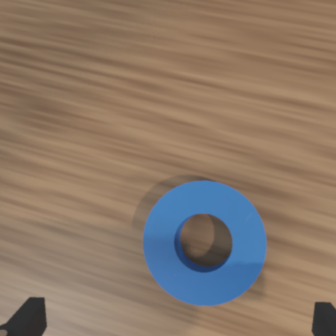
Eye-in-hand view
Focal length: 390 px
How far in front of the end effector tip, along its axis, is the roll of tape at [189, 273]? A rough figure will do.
approx. 51 millimeters

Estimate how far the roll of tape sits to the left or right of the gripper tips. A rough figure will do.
5 millimeters right

